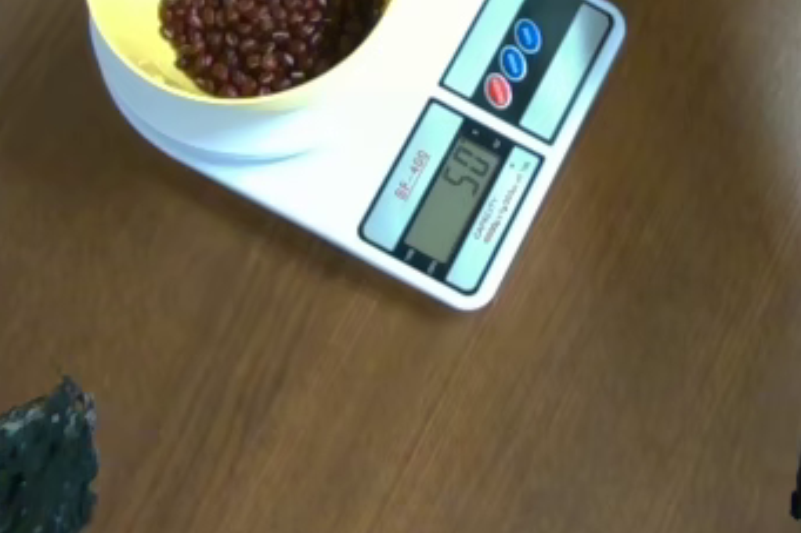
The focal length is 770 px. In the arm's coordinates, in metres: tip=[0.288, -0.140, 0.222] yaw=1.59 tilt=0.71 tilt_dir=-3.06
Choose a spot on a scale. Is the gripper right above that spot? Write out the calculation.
Scale: at (407, 172)
Spot straight below the gripper: (483, 399)
Offset right in the image ≈ -0.032 m
Offset up in the image ≈ 0.093 m
Image right, in the arm's axes = (cos(yaw), sin(yaw)) = (cos(1.59), sin(1.59)) = (-0.019, 1.000)
Image up, in the arm's axes = (-sin(yaw), cos(yaw)) = (-1.000, -0.019)
Move = offset right * image right + offset up * image up = -0.032 * (-0.019, 1.000) + 0.093 * (-1.000, -0.019) = (-0.092, -0.034) m
Target = tip + move = (0.288, -0.140) + (-0.092, -0.034) = (0.196, -0.174) m
Distance to move = sqrt((-0.092)^2 + (-0.034)^2) = 0.098 m
Lined up (within 0.02 m)? 0.098 >= 0.02, so no
